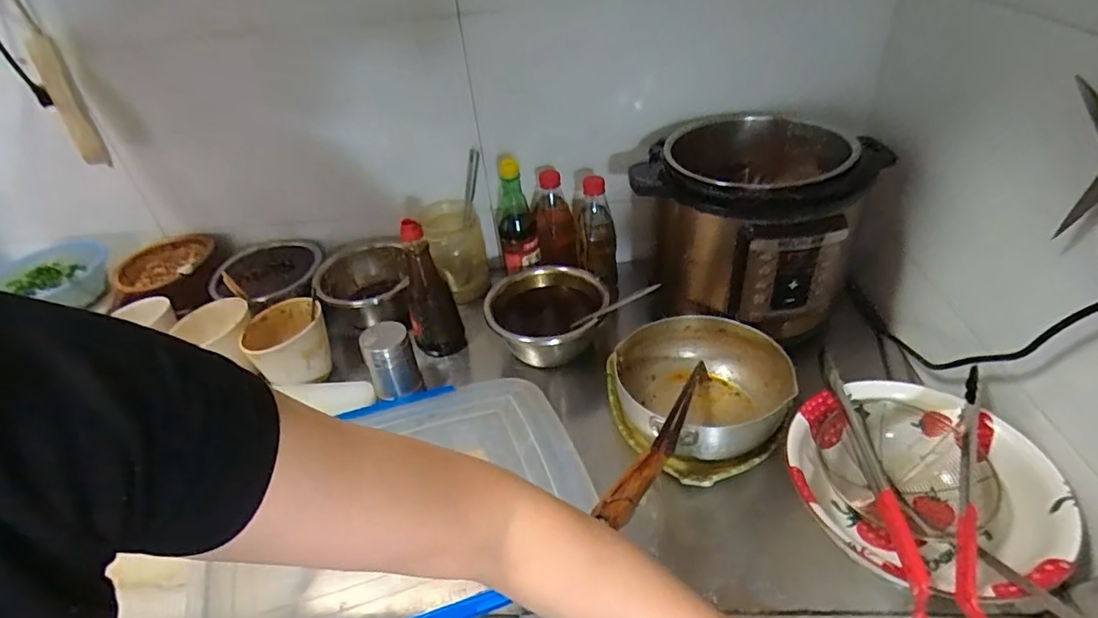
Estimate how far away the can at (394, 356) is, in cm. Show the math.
Edges: (378, 322), (403, 397)
True size ≈ 10.4 cm
Size in the image = √((403 − 378)² + (397 − 322)²) = 79 px
Focal length ≈ 560 px
Distance from the camera = focal length × true size / size in the image = 560 × 10.4 / 79 = 73.7 cm
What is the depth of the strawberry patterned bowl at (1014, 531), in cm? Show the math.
Edges: (789, 423), (1076, 567)
True size ≈ 31.4 cm
Size in the image = √((1076 − 789)² + (567 − 423)²) = 321 px
Distance from the camera = focal length × true size / size in the image = 560 × 31.4 / 321 = 54.8 cm
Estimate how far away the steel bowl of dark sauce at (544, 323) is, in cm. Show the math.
Edges: (483, 303), (609, 303)
True size ≈ 18.2 cm
Size in the image = 609 − 483 = 126 px
Distance from the camera = focal length × true size / size in the image = 560 × 18.2 / 126 = 80.9 cm
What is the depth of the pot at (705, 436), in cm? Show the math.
Edges: (606, 390), (798, 390)
True size ≈ 23.1 cm
Size in the image = 798 − 606 = 192 px
Distance from the camera = focal length × true size / size in the image = 560 × 23.1 / 192 = 67.4 cm
